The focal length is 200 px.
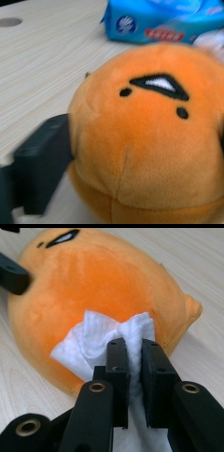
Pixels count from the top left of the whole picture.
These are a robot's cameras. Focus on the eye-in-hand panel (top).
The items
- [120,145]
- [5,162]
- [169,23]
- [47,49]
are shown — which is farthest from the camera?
[47,49]

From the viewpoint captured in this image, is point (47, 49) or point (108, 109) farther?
point (47, 49)

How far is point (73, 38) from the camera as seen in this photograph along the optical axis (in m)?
0.349

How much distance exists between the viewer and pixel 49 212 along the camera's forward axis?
5.81 inches

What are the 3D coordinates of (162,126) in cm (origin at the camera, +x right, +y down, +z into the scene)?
(2.0, 0.6, 7.9)

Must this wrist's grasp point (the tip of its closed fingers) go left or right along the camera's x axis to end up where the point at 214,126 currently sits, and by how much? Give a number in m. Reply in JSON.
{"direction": "right", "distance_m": 0.026}

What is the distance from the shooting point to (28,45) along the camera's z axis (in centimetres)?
32.9

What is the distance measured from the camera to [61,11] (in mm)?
445

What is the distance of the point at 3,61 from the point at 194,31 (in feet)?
0.922

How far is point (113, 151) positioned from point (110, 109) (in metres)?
0.018

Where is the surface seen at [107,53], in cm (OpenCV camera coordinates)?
(-0.6, -9.0, 31.5)

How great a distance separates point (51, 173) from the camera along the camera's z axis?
73 millimetres

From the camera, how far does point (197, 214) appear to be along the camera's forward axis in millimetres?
75

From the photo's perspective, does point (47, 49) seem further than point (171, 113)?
Yes

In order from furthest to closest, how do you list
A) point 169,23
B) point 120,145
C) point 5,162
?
point 169,23 > point 5,162 > point 120,145

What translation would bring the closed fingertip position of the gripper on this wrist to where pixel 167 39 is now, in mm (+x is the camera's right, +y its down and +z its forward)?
(69, -122, 201)

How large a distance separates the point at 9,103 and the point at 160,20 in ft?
0.772

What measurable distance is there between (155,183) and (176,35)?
0.944 ft

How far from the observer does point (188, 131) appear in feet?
0.261

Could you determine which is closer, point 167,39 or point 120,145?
point 120,145

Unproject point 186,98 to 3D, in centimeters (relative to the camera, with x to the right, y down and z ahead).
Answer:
(3.3, -0.6, 8.6)

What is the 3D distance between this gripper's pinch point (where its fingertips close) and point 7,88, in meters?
0.202

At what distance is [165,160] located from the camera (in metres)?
0.075

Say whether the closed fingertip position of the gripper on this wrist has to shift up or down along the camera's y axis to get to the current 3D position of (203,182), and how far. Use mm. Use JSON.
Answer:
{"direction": "down", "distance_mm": 20}

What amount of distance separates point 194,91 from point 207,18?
0.261 m

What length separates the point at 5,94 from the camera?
0.792 feet
